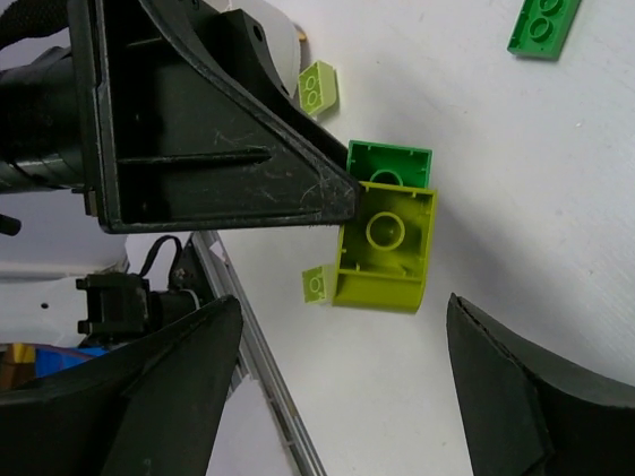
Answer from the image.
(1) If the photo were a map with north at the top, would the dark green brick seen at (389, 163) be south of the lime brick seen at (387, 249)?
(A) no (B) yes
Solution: (A) no
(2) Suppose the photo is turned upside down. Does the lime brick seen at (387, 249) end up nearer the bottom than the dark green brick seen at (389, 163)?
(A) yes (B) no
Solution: (B) no
